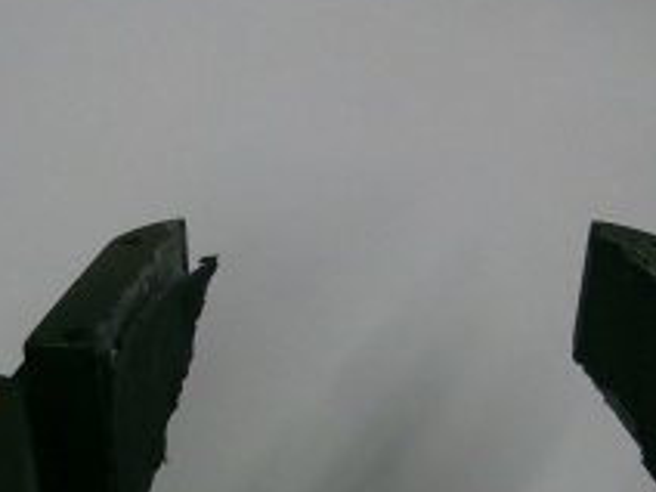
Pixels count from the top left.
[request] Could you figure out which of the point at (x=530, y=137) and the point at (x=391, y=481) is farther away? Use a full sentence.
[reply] For the point at (x=530, y=137) versus the point at (x=391, y=481), the deeper object is the point at (x=530, y=137).
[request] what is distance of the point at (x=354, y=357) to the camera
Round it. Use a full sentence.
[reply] Along the camera's viewing axis, the point at (x=354, y=357) is 18 centimetres out.
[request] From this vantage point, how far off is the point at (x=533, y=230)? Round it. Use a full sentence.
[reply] From where the picture was taken, the point at (x=533, y=230) is about 21 centimetres away.
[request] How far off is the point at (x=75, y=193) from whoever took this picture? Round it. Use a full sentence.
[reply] The distance between the lens and the point at (x=75, y=193) is 20 centimetres.
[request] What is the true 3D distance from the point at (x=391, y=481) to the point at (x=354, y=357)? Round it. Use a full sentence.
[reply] The segment joining the point at (x=391, y=481) and the point at (x=354, y=357) has a length of 3 centimetres.
